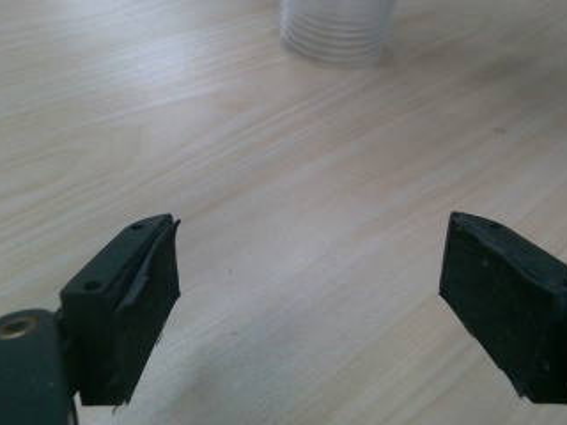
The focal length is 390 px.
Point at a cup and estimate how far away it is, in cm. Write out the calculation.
Position in the image: (333, 30)
Opposite edges: (280, 32), (387, 32)
Size in pixels = 387 - 280 = 107 px
True size ≈ 6.6 cm
Distance = focal length * true size / size in pixels = 390 * 6.6 / 107 = 24.1 cm
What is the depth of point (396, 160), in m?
0.198
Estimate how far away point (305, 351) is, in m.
0.139
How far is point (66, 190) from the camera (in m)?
0.169
